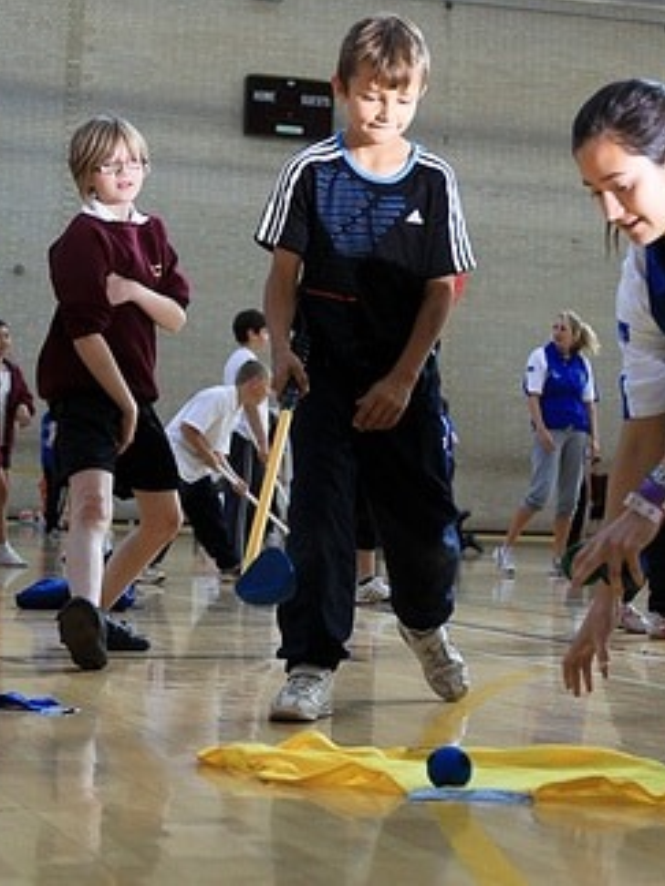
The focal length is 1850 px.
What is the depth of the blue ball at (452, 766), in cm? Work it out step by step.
Endpoints: (426, 766), (472, 766)
Physical span ≈ 7.5 cm
Span in the image = 472 − 426 = 46 px
Distance from the camera = focal length × physical span / span in the image = 1850 × 7.5 / 46 = 301.6 cm
